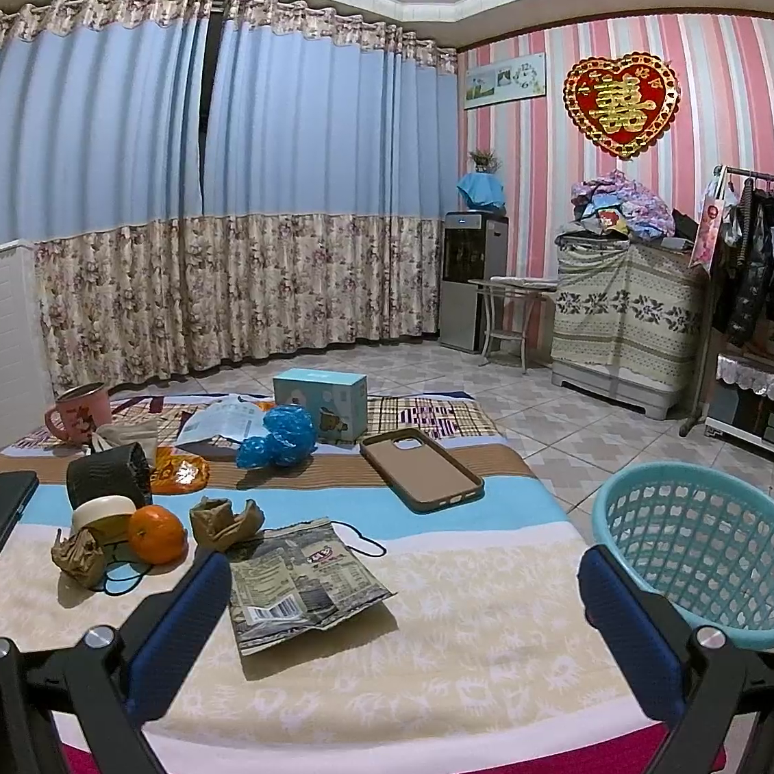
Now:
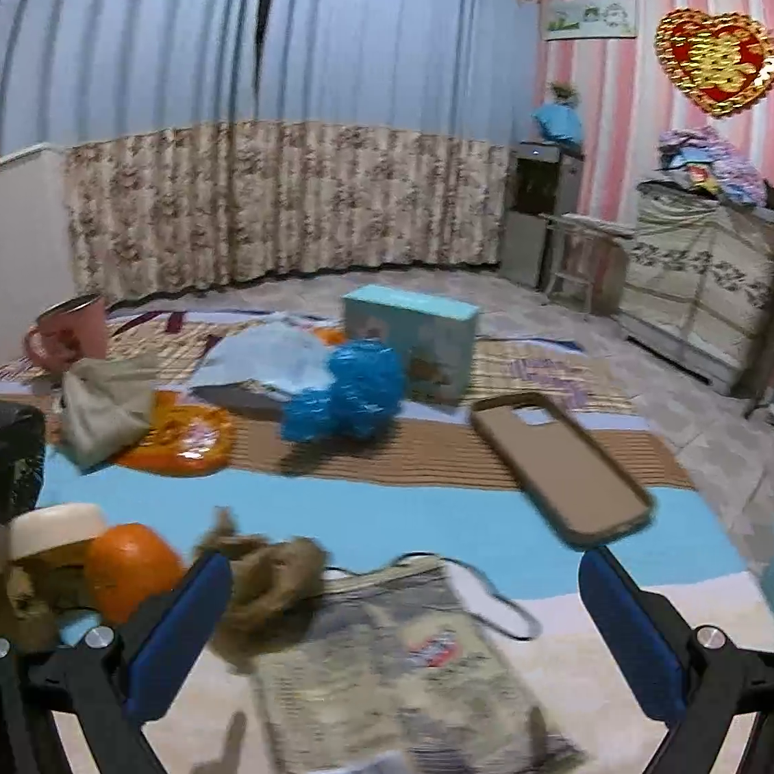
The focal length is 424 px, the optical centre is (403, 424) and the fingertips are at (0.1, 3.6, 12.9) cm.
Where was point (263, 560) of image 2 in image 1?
[226, 508]
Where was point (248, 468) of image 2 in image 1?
[218, 487]
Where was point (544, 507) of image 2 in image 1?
[400, 492]
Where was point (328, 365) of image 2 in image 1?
[264, 422]
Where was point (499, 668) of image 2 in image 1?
[353, 560]
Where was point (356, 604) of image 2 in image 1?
[279, 540]
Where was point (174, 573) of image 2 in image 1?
[179, 529]
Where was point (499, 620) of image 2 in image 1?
[363, 548]
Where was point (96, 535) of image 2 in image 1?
[132, 512]
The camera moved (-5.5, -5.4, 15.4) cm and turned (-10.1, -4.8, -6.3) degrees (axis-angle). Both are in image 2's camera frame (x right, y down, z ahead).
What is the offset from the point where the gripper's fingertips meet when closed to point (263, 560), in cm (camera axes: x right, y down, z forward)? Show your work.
Match in image 1: (226, 508)
Lens distortion: small
Corrected for the turn = (226, 508) rotated by (10.1, 4.8, 6.3) degrees = (265, 414)
Shift in y = 414 - 560 = -146 px
Pixels from centre = 414 - 424 = -10 px
Depth = (focal length × move down - pixels from centre × move ahead) / shift = (424 × (-5.4) - (-10) × 15.4) / (-146) = (-2289.6 - (-154)) / (-146) = -2135.6 / (-146) = 14.6 cm
Right of the camera ≈ -5.2 cm
Down from the camera ≈ 5.1 cm
Offset = (right, down, depth) - fingertips = (-5.2, 5.1, 14.6) - (0.1, 3.6, 12.9) = (-5.3, 1.5, 1.7) cm
Between the fingers? no
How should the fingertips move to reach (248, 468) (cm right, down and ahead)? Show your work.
Match in image 1: (218, 487)
Lens distortion: small
Corrected for the turn = (218, 487) rotated by (10.1, 4.8, 6.3) degrees = (258, 393)
Shift in y = 393 - 468 = -75 px
Pixels from centre = 393 - 424 = -31 px
Depth = (focal length × move down - pixels from centre × move ahead) / shift = (424 × (-5.4) - (-31) × 15.4) / (-75) = (-2289.6 - (-477.4)) / (-75) = -1812.2 / (-75) = 24.2 cm
Right of the camera ≈ -9.3 cm
Down from the camera ≈ 2.6 cm
Offset = (right, down, depth) - fingertips = (-9.3, 2.6, 24.2) - (0.1, 3.6, 12.9) = (-9.4, -1.0, 11.3) cm
Between the fingers? no
